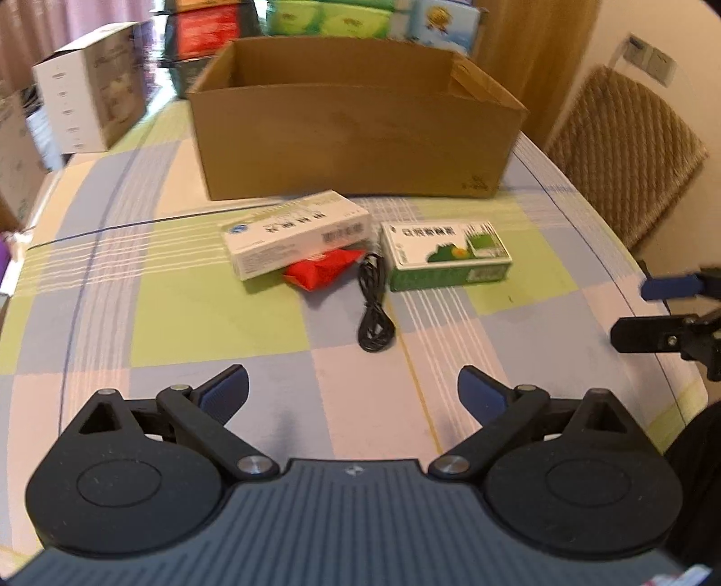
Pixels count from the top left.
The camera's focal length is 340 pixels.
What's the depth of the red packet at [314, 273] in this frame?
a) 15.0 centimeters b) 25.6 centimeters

b) 25.6 centimeters

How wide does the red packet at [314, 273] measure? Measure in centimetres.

2.5 centimeters

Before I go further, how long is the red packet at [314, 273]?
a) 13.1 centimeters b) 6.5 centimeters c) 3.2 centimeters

b) 6.5 centimeters

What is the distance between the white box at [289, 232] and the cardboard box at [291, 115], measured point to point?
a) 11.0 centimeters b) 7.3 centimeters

a) 11.0 centimeters

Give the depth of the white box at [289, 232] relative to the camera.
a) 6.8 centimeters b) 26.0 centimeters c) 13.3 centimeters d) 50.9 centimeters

b) 26.0 centimeters

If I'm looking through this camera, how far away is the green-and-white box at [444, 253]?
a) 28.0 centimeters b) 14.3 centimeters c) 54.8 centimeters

a) 28.0 centimeters

